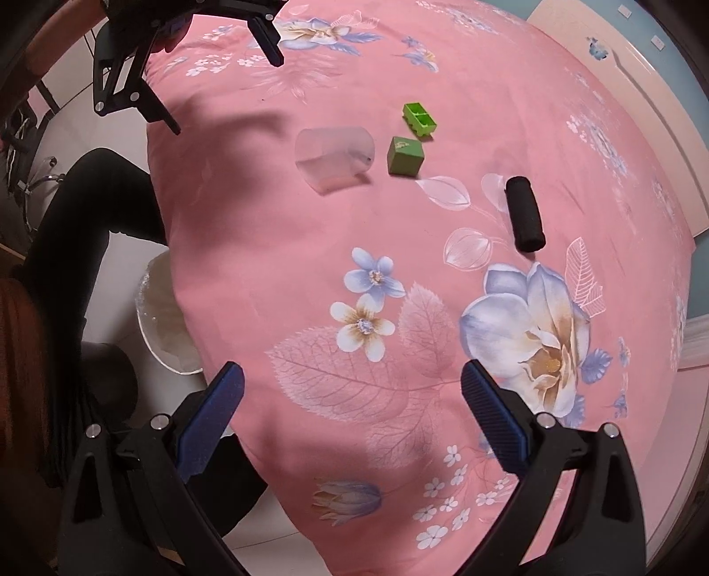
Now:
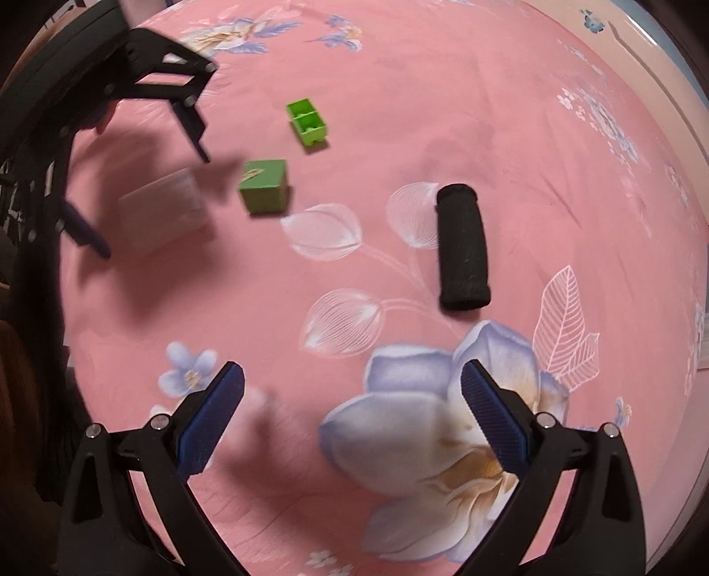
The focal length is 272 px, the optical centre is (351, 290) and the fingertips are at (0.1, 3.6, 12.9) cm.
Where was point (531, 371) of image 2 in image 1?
[567, 298]
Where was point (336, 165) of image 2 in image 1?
[441, 153]
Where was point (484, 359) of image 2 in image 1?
[541, 285]
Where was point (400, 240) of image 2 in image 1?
[492, 205]
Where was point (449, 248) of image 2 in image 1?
[520, 211]
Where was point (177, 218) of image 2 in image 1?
[352, 162]
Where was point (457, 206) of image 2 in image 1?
[521, 189]
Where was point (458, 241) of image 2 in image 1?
[525, 208]
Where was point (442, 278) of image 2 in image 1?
[514, 230]
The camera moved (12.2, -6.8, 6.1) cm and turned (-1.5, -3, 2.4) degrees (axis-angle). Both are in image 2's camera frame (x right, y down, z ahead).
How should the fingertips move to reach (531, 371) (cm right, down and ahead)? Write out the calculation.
In image 1: (567, 298)
Lens distortion: too large to triangulate
Estimated depth ≈ 16.2 cm
Right of the camera ≈ 13.3 cm
Down from the camera ≈ 6.0 cm
From the fingertips = (right, down, depth) − fingertips = (13.3, 6.0, 16.2) − (0.1, 3.6, 12.9) = (13.2, 2.4, 3.3) cm
Between the fingers? no
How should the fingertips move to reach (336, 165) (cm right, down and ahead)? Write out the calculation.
In image 1: (441, 153)
Lens distortion: too large to triangulate
Estimated depth ≈ 19.4 cm
Right of the camera ≈ -1.1 cm
Down from the camera ≈ -9.6 cm
From the fingertips = (right, down, depth) − fingertips = (-1.1, -9.6, 19.4) − (0.1, 3.6, 12.9) = (-1.2, -13.2, 6.5) cm
Between the fingers? no
